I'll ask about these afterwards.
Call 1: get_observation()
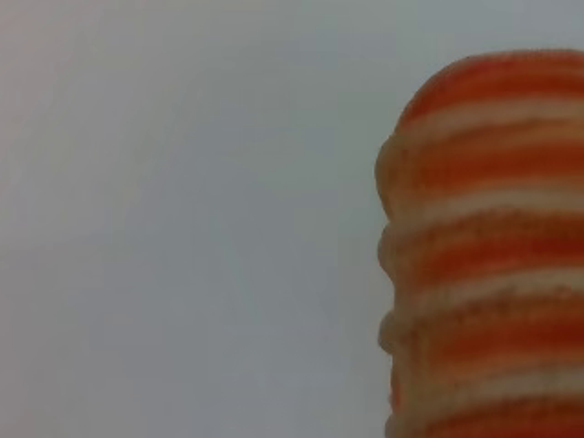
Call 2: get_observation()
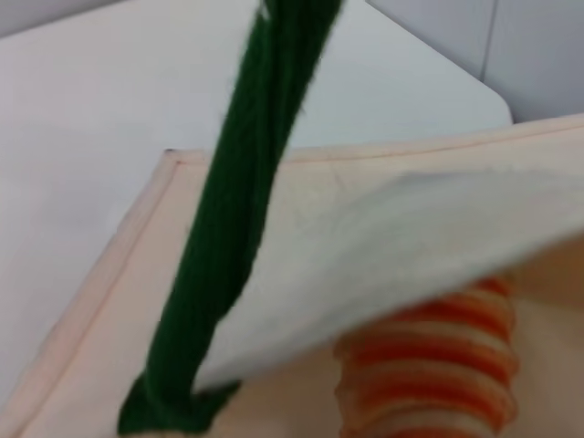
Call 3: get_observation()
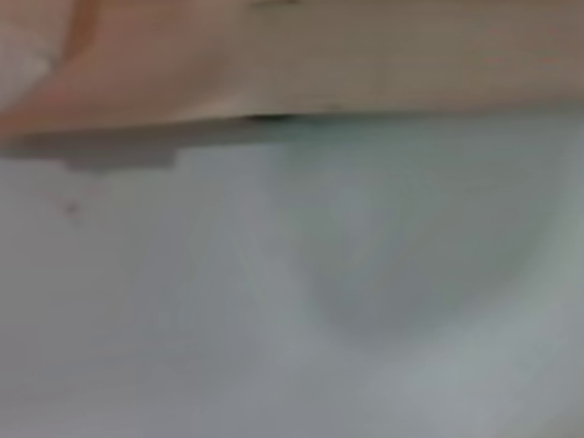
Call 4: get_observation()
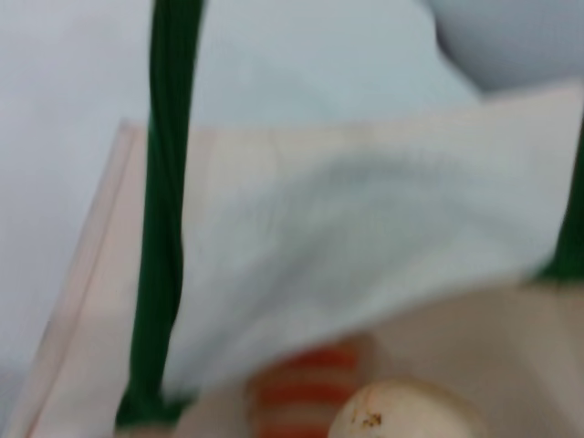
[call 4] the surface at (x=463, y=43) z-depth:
45.6 cm
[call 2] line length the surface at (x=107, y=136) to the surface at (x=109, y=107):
3.8 cm
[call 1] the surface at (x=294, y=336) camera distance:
23.4 cm
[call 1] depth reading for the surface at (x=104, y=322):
24.5 cm
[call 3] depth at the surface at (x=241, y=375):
24.1 cm
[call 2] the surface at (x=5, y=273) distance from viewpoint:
34.7 cm
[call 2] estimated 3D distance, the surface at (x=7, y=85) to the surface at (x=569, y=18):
45.2 cm
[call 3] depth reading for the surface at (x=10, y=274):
26.3 cm
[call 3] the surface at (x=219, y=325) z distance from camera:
24.5 cm
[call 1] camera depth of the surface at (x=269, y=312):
23.8 cm
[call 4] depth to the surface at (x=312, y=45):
45.8 cm
